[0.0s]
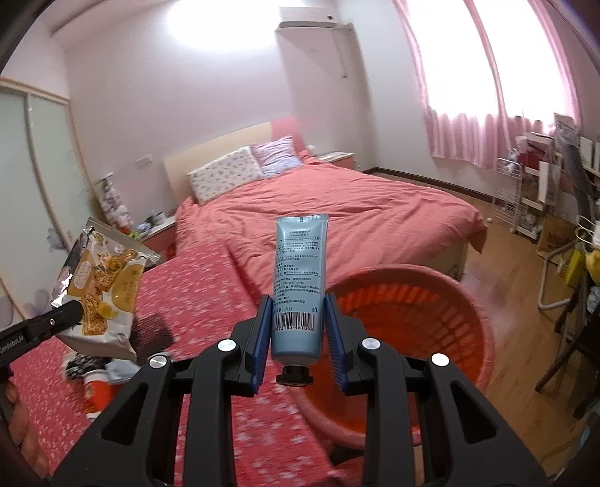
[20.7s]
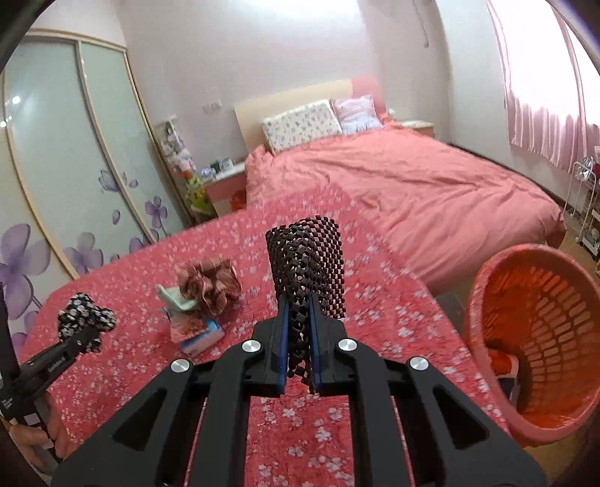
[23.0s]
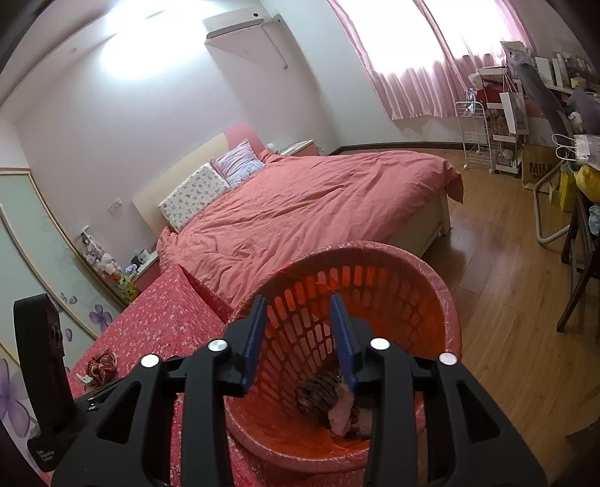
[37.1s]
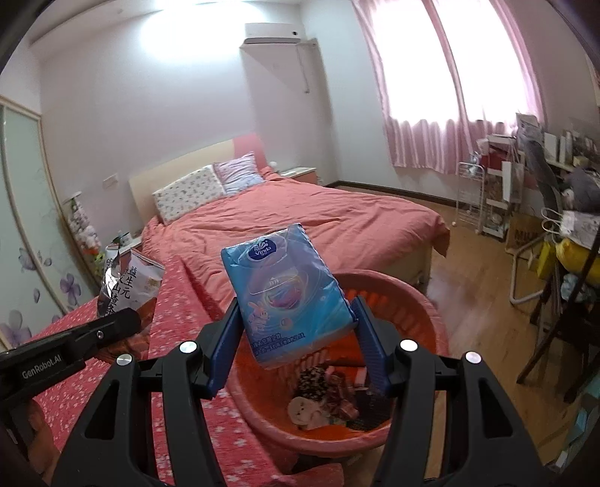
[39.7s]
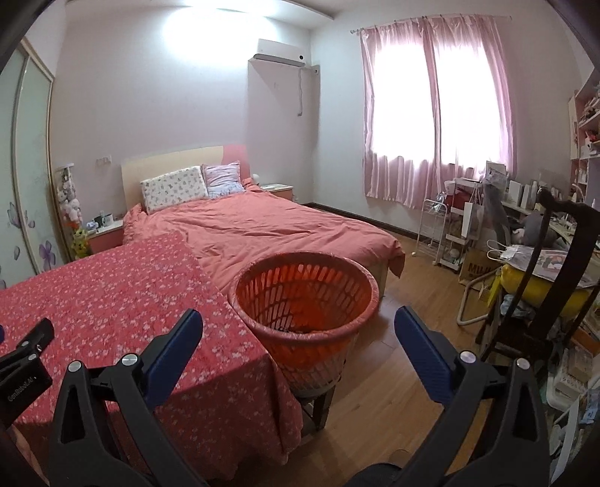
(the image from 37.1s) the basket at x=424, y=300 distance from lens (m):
0.26
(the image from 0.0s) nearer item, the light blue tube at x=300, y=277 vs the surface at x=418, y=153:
light blue tube at x=300, y=277
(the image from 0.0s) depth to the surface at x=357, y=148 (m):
2.80
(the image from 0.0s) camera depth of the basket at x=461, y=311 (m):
0.25
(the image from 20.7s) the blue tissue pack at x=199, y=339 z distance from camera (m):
0.21
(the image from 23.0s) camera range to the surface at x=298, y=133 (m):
2.62
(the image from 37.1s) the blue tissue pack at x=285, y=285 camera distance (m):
0.11
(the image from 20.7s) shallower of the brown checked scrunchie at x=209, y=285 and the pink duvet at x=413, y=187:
brown checked scrunchie
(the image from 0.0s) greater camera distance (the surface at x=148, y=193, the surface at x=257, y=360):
surface at x=148, y=193
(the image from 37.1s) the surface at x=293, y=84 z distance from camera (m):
2.41
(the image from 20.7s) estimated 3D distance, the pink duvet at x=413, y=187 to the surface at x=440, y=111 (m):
2.24
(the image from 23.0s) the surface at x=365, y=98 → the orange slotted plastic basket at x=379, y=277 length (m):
2.58
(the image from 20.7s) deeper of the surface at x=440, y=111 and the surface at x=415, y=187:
surface at x=440, y=111
